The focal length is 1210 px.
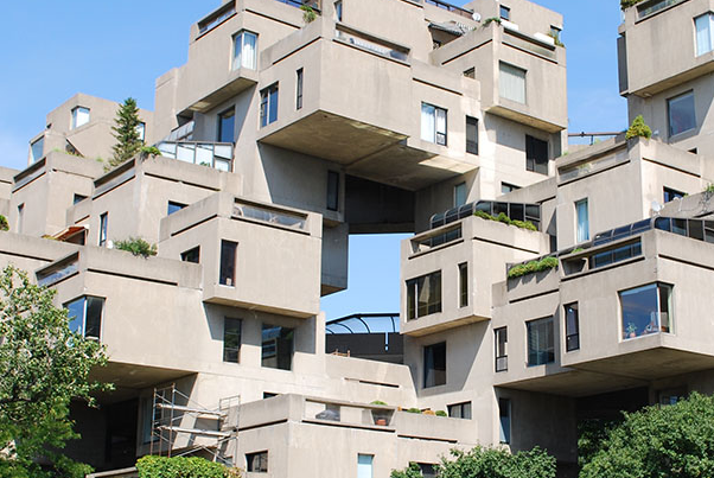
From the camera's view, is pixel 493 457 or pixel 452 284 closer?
pixel 493 457

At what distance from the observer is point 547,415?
45854 millimetres

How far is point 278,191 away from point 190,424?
41.4 ft

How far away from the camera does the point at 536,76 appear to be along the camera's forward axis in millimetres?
56896

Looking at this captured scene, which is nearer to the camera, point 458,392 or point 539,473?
point 539,473

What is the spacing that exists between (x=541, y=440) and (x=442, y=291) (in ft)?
22.5

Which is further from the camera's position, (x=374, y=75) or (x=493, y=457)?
(x=374, y=75)

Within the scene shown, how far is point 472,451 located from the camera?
38.3 metres

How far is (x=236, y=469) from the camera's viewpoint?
38128mm

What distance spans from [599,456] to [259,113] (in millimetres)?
22738

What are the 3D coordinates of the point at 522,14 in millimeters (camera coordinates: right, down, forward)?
(9258, -12540, 67362)

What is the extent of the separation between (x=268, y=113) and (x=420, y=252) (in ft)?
29.6

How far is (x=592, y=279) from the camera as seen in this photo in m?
40.5

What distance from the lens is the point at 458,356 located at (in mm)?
46919

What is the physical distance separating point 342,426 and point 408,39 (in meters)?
25.2

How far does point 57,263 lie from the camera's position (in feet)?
144

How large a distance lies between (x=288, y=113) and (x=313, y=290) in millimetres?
7734

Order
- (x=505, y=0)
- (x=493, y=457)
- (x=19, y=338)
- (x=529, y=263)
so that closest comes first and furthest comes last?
(x=19, y=338)
(x=493, y=457)
(x=529, y=263)
(x=505, y=0)

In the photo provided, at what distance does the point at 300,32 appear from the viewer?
5065 cm

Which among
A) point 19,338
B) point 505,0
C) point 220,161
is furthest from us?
point 505,0

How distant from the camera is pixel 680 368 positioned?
40.9 meters

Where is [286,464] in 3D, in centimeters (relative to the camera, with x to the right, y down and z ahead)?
(-215, 690, 3714)

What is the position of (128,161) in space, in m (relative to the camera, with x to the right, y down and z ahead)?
(-9.32, -3.15, 50.47)
